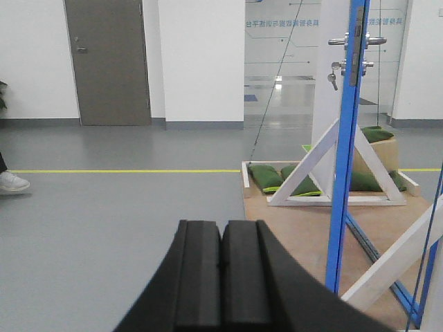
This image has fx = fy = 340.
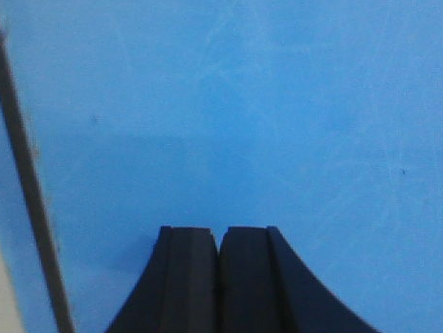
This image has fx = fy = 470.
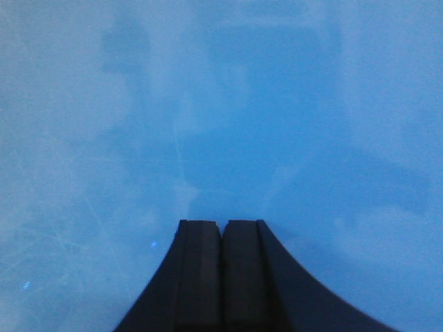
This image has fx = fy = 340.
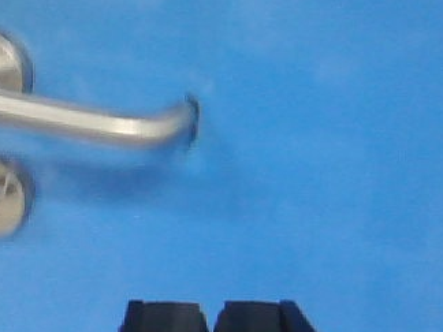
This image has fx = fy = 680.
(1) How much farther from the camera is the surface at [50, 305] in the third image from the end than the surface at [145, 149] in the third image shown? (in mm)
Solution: 31
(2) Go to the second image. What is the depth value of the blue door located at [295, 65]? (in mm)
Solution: 128
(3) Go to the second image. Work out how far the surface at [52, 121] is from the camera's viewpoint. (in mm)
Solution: 133
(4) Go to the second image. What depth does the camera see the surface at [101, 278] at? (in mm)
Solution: 153
